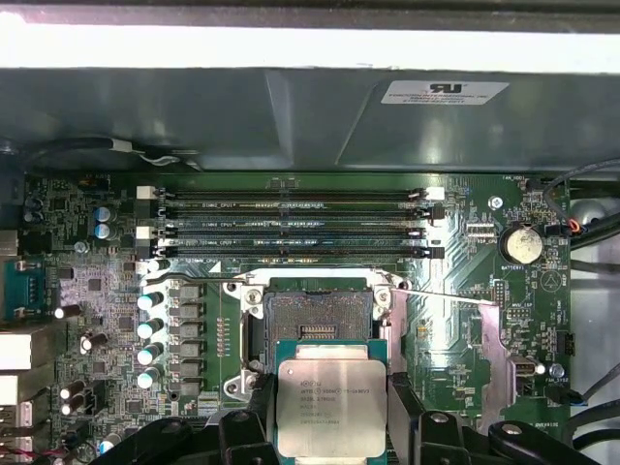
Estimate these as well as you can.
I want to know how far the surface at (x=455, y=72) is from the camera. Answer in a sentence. The surface at (x=455, y=72) sits about 6.4 centimeters away.
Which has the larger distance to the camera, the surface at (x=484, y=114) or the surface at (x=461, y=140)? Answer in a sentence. The surface at (x=461, y=140) is farther.
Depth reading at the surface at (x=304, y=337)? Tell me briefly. 20.8 centimeters, roughly.
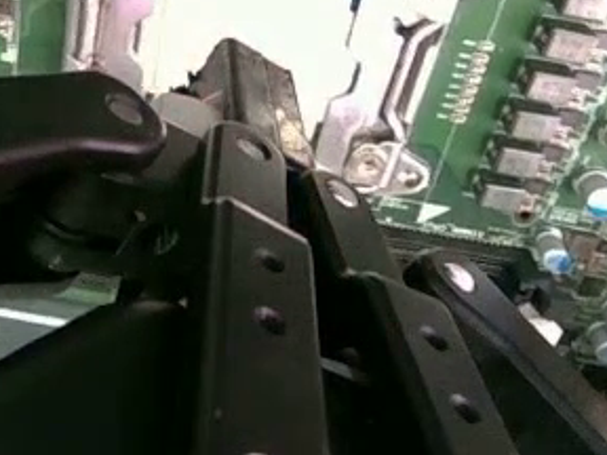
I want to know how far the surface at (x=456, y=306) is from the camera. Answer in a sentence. The surface at (x=456, y=306) sits about 12.1 centimeters away.
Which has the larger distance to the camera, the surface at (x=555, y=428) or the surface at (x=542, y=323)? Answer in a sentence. The surface at (x=542, y=323) is farther.
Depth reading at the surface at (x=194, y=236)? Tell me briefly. 10.1 centimeters, roughly.
